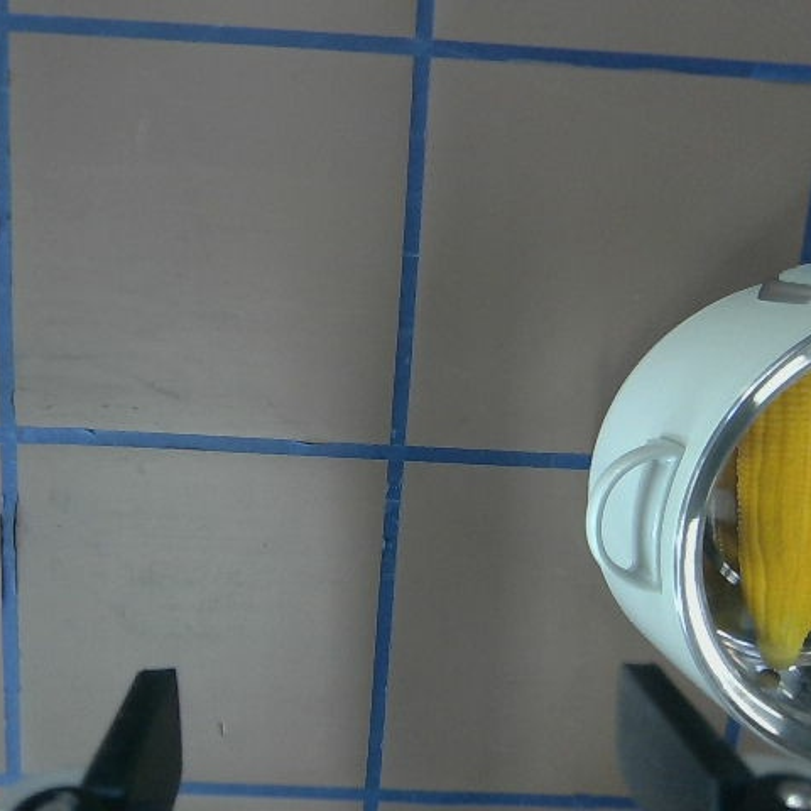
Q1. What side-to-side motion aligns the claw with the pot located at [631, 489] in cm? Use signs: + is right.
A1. +13.7

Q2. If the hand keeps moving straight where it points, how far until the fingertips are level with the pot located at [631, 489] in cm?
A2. 23.2

